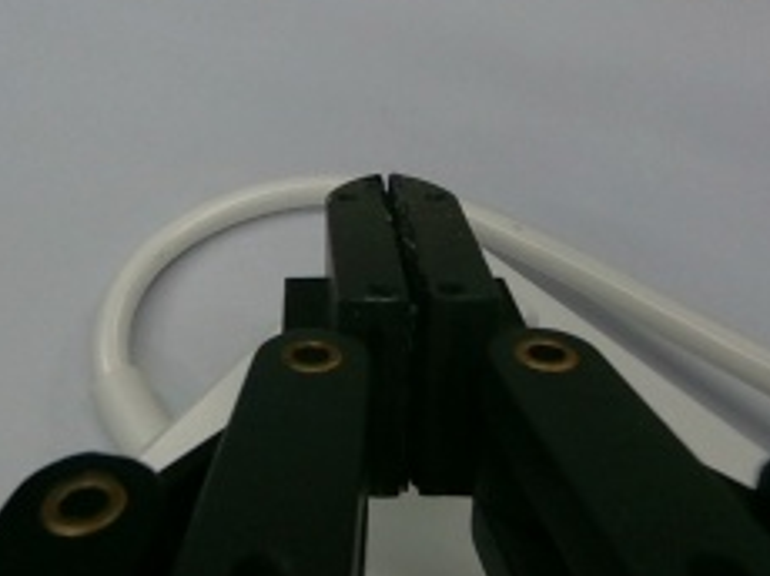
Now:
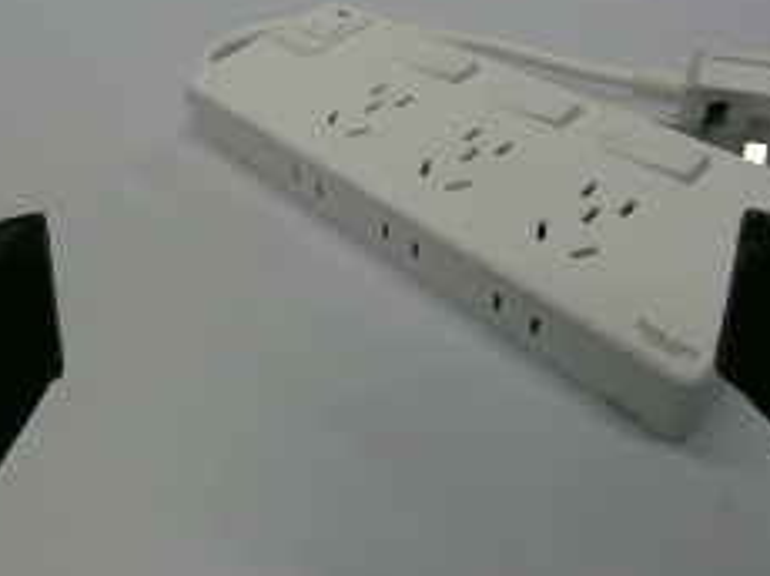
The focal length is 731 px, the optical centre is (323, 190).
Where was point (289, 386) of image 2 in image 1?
out of view
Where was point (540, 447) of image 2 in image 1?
out of view
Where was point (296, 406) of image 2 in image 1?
out of view
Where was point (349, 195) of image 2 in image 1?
out of view
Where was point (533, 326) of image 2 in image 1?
out of view
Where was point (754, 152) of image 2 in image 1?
out of view
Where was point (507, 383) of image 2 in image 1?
out of view
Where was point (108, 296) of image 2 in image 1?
out of view
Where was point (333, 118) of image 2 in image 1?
out of view
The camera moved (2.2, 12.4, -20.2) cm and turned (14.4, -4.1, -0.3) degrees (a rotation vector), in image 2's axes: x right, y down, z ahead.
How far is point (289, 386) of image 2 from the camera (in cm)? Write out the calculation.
Match in image 1: out of view, so can't triangulate
Depth ≈ 20.7 cm
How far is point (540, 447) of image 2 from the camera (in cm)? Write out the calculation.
Match in image 1: out of view, so can't triangulate
Depth ≈ 18.4 cm
